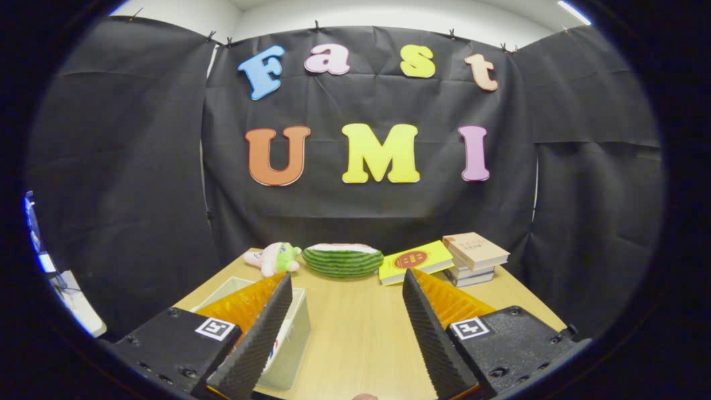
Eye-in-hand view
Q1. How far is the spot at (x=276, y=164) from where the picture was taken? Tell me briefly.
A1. Looks like 97.7 cm.

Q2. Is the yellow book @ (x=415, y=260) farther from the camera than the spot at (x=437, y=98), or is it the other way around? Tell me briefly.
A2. The spot at (x=437, y=98), by depth.

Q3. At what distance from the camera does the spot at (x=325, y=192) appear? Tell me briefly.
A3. Around 99.5 cm.

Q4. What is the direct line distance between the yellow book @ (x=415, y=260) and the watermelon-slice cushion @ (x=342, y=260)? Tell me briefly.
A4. About 27.8 cm, straight-line.

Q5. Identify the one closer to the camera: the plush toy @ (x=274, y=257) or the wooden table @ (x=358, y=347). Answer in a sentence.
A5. That would be the wooden table.

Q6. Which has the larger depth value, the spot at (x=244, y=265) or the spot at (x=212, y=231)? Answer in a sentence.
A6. It would be the spot at (x=212, y=231).

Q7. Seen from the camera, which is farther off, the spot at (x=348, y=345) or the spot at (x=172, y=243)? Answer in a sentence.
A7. The spot at (x=172, y=243) is deeper.

